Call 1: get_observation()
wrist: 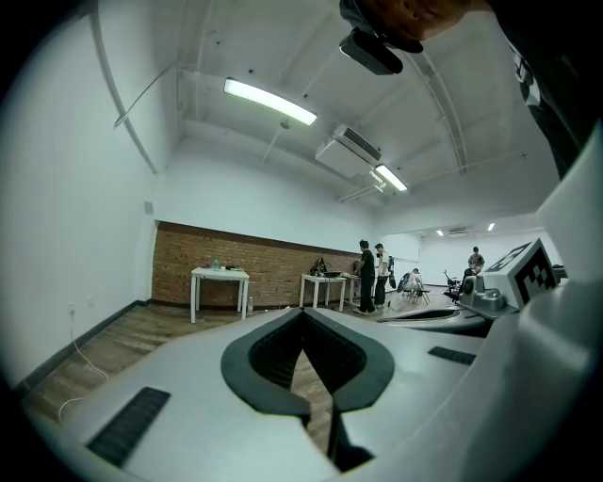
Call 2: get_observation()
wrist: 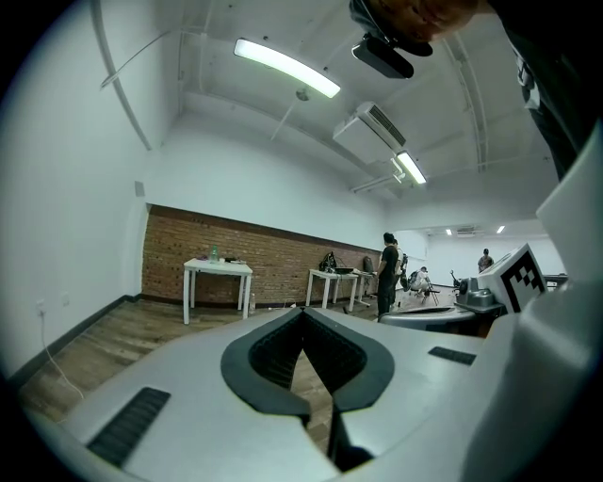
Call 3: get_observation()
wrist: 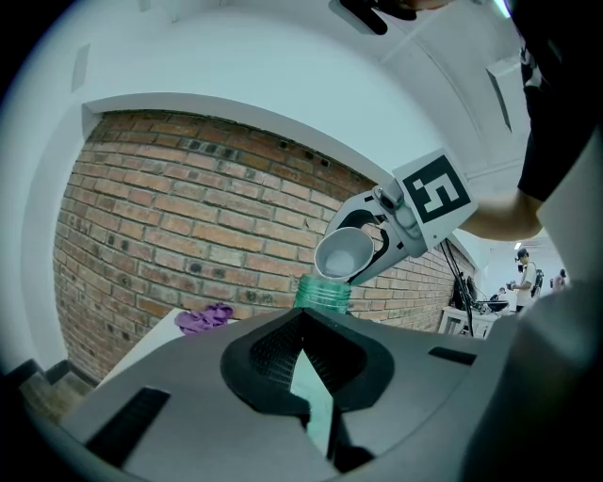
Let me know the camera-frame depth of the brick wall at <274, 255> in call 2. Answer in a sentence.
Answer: The brick wall at <274, 255> in call 2 sits 2.47 meters from the camera.
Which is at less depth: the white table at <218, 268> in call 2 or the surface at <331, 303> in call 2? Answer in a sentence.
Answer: From the camera's viewpoint, the closer of the white table at <218, 268> in call 2 and the surface at <331, 303> in call 2 is the white table at <218, 268> in call 2.
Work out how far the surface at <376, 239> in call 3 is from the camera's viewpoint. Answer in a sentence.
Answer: The surface at <376, 239> in call 3 has a depth from the camera of 0.66 meters.
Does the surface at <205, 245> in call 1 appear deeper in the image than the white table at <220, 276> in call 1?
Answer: Yes
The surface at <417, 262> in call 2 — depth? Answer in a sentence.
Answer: Seen from the camera, the surface at <417, 262> in call 2 lies at a depth of 4.95 meters.
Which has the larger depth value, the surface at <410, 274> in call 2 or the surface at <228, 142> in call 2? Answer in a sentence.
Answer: Given the surface at <410, 274> in call 2 and the surface at <228, 142> in call 2, the farther one from the lens is the surface at <410, 274> in call 2.
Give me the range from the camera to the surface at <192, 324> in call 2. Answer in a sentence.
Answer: The depth at the surface at <192, 324> in call 2 is 1.34 meters.
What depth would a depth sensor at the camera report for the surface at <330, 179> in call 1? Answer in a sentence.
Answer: From the lens, the surface at <330, 179> in call 1 is about 3.44 meters away.
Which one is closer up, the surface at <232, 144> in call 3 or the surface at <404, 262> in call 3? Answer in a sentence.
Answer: Looking at the surface at <232, 144> in call 3 and the surface at <404, 262> in call 3, what sits nearer the lens is the surface at <232, 144> in call 3.
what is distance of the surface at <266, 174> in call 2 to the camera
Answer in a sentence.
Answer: The z-distance from the camera to the surface at <266, 174> in call 2 is 2.28 meters.
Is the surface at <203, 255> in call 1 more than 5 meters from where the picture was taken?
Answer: No
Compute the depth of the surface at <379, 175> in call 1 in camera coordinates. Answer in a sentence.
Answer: The camera is separated from the surface at <379, 175> in call 1 by 2.69 meters.
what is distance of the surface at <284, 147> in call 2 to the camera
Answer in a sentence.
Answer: The surface at <284, 147> in call 2 lies at roughly 2.45 meters from the camera.
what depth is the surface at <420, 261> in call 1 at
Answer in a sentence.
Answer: From the look of it, the surface at <420, 261> in call 1 is 5.40 meters from the camera.
